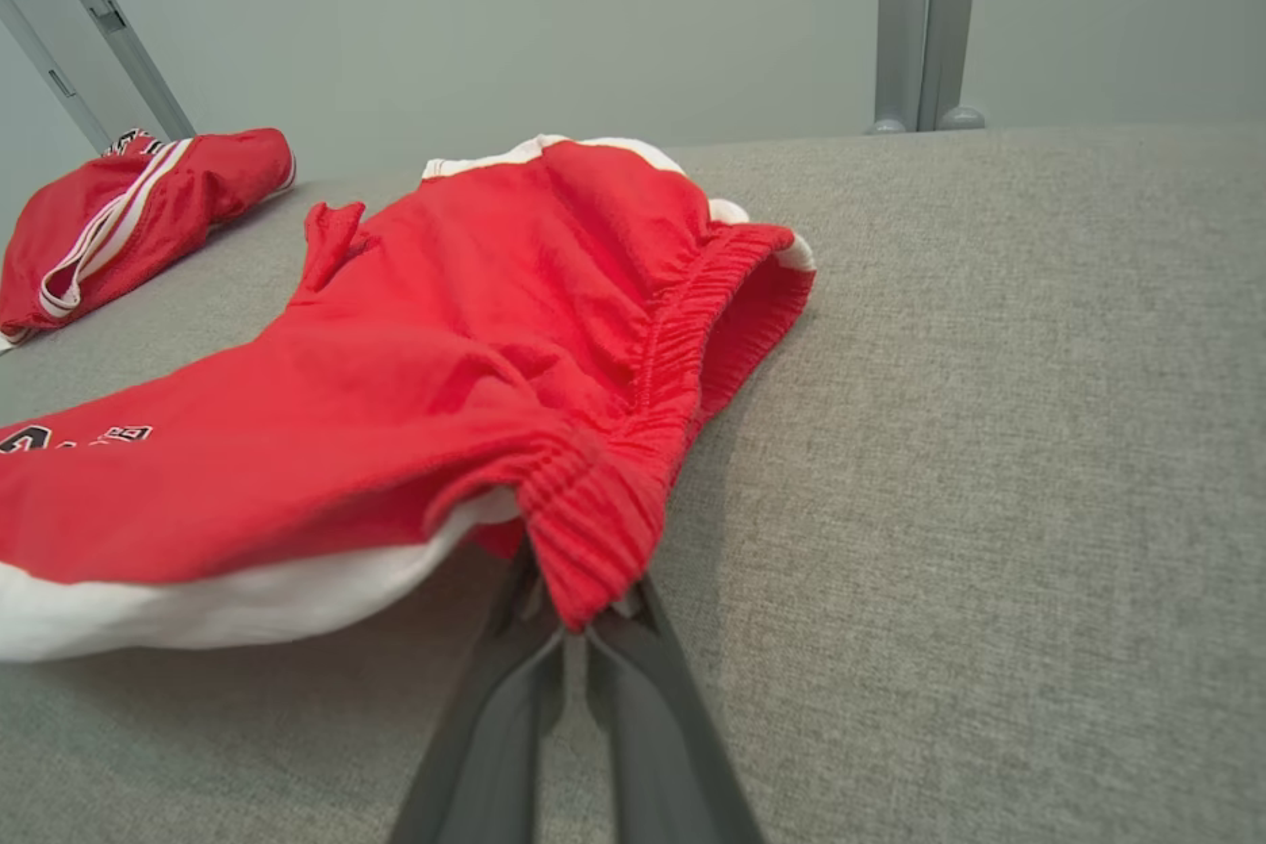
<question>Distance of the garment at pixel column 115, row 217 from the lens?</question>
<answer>That's 41.5cm.</answer>
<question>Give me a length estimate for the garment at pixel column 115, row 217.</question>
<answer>I'd put the garment at pixel column 115, row 217 at 20.3cm.</answer>
